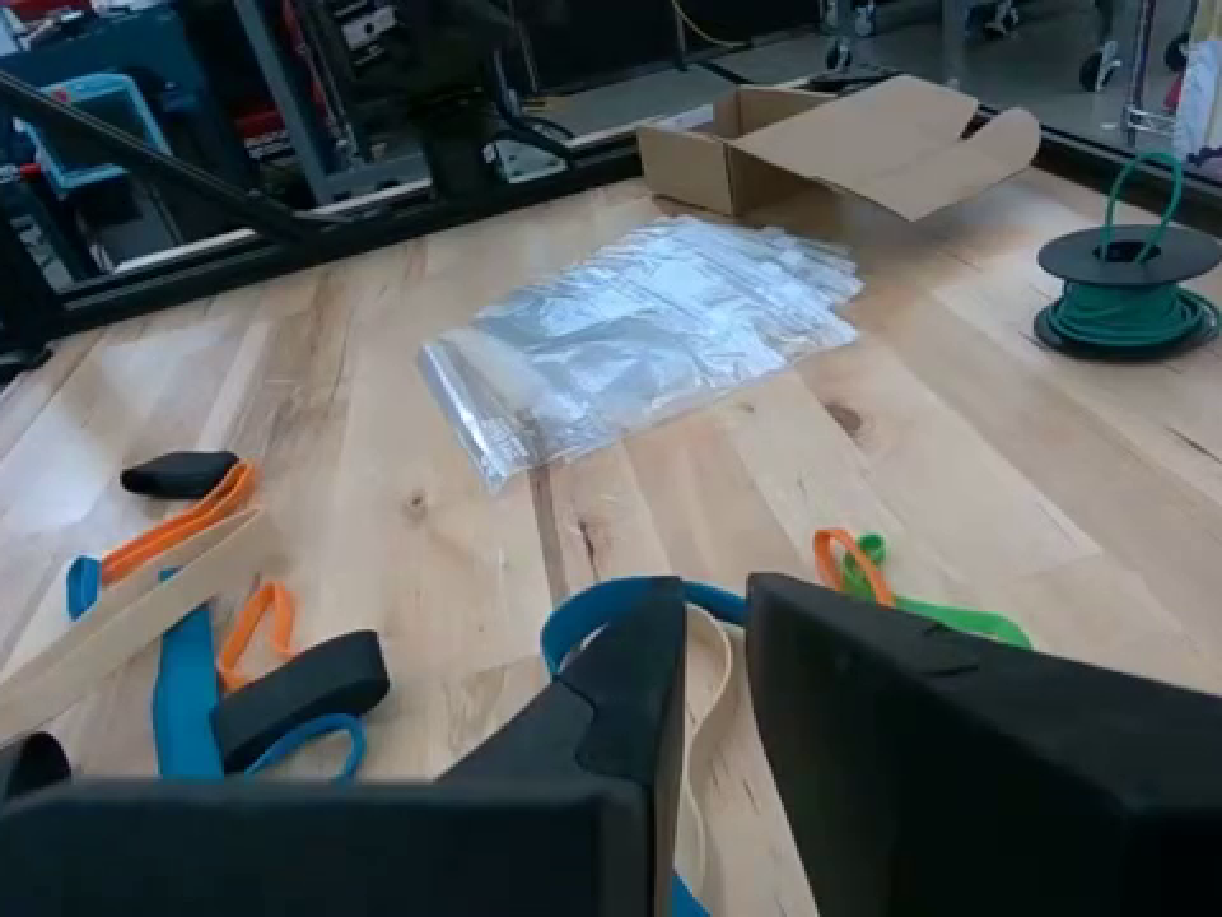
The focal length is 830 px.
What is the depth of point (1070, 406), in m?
0.321
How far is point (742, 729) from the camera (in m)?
0.231
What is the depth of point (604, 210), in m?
0.631
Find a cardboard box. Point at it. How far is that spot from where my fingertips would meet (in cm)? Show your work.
Where the fingertips would meet: pixel (717, 604), depth ≈ 10.9 cm
Cardboard box: pixel (871, 141), depth ≈ 51.5 cm
Ahead = object depth - fingertip depth = 51.5 - 10.9 = 40.6 cm
Right of the fingertips ≈ 13.7 cm
Down from the fingertips ≈ -22.1 cm
Total distance = √(ahead² + right² + down²) = √(40.6² + 13.7² + (-22.1)²) = 48.2 cm
